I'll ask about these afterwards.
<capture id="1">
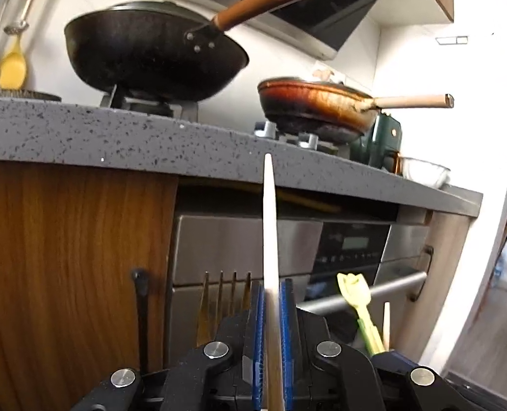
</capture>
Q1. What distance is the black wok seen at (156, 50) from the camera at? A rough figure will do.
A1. Roughly 37cm.

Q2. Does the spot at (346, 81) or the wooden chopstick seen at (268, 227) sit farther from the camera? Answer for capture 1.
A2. The spot at (346, 81).

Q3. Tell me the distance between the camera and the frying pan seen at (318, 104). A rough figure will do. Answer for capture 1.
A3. Roughly 61cm.

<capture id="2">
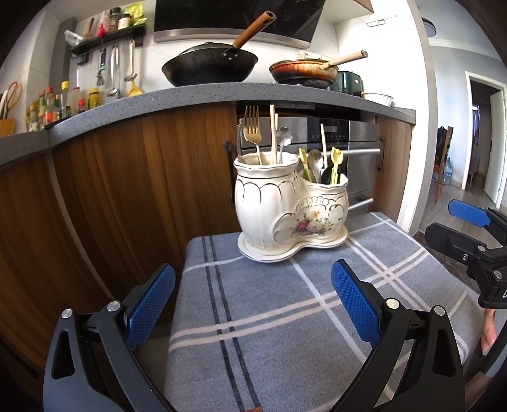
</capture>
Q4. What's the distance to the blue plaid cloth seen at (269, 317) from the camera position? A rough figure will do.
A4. Roughly 20cm.

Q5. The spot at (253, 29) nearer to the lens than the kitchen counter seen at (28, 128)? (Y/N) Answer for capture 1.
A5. N.

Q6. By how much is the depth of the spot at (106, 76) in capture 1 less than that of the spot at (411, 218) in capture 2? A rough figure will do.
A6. 51cm.

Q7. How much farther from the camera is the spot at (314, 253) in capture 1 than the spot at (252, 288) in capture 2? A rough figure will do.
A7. 15cm.

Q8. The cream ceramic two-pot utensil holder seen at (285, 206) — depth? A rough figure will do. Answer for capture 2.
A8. Roughly 23cm.

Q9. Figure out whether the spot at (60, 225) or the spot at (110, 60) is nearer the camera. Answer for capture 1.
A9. The spot at (60, 225).

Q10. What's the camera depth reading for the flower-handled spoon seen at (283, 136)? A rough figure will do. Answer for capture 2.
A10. Roughly 26cm.

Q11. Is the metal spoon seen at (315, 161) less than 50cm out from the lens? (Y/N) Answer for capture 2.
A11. Y.

